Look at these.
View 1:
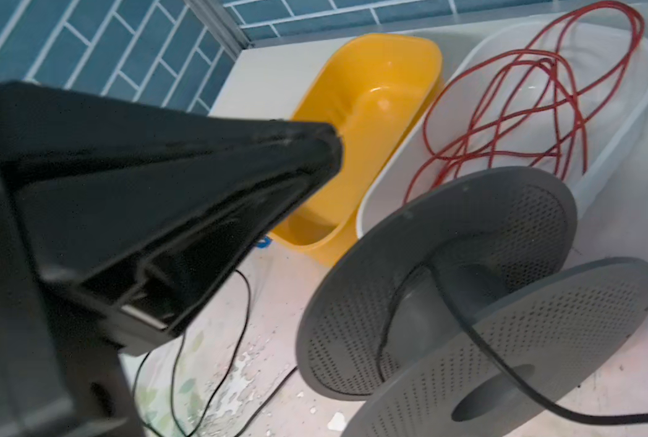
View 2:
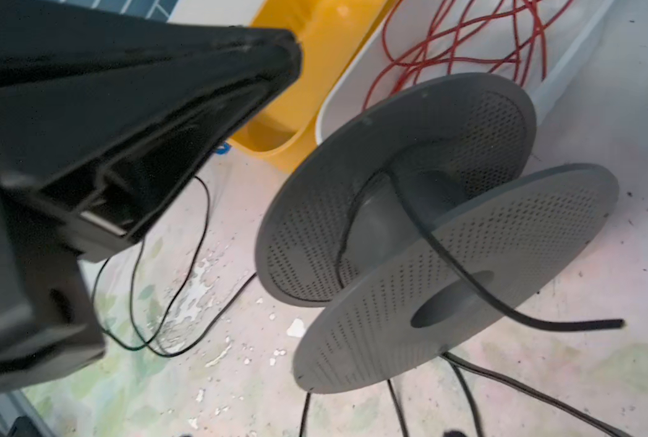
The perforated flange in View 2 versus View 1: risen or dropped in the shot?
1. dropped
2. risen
2
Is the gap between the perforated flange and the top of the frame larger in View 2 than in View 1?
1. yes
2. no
2
